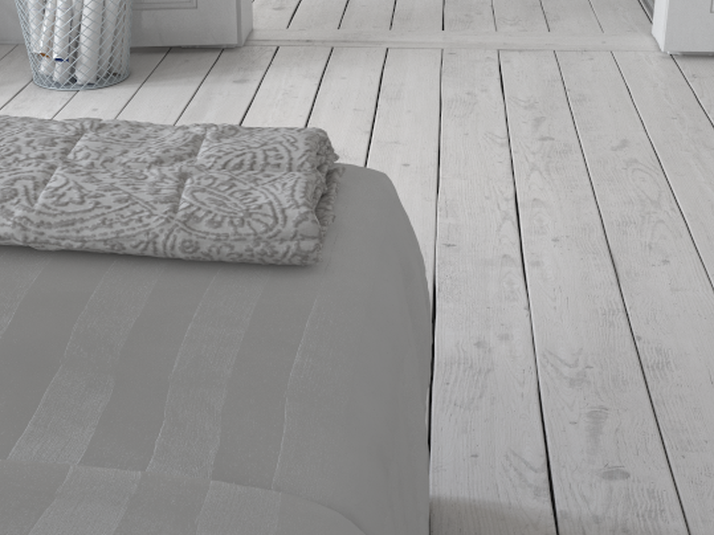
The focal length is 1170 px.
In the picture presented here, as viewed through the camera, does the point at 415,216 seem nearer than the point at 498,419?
No

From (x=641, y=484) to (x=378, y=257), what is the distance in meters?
0.72

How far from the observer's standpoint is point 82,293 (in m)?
1.08

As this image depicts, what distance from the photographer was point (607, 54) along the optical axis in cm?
364

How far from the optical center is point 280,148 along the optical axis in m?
1.27

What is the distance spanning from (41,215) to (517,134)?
204cm

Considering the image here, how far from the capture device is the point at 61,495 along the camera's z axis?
0.79 meters

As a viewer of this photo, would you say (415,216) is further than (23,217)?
Yes

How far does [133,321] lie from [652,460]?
3.30 feet

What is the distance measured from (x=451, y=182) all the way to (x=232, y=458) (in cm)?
191

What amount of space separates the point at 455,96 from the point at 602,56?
605mm

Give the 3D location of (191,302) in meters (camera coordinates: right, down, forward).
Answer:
(-0.15, 0.03, 1.08)

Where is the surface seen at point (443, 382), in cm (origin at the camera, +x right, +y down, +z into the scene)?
(14, 19, 197)

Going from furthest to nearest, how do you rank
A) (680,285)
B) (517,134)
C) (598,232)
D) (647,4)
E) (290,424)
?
(647,4), (517,134), (598,232), (680,285), (290,424)

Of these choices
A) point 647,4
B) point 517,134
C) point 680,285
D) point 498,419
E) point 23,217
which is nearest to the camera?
point 23,217

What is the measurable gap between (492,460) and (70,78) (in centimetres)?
213

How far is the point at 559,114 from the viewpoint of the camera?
10.4ft

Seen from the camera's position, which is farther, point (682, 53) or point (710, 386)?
point (682, 53)

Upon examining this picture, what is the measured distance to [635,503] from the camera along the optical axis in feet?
5.58

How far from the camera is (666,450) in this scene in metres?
1.82

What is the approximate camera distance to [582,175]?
2777mm

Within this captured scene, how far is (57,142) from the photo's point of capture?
1.29 m

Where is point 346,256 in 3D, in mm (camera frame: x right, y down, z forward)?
(-11, -12, 1200)
